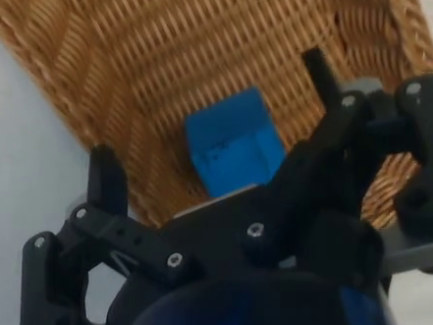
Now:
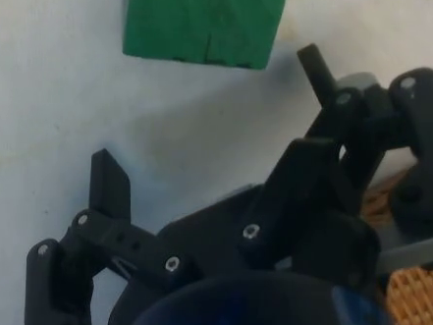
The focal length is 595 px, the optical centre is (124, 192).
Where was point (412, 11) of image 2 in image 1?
out of view
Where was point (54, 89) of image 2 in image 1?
out of view
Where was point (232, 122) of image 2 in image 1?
out of view
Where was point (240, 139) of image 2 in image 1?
out of view
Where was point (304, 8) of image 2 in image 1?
out of view
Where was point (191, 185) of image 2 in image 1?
out of view
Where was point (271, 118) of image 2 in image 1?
out of view
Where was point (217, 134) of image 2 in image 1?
out of view
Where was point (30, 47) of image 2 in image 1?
out of view
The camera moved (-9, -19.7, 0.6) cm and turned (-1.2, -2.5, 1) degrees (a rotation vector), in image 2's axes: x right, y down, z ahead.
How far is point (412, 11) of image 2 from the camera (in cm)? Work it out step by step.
In image 1: out of view, so can't triangulate
Estimated depth ≈ 23.6 cm
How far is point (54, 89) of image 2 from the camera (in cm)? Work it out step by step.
In image 1: out of view, so can't triangulate
Estimated depth ≈ 25.7 cm
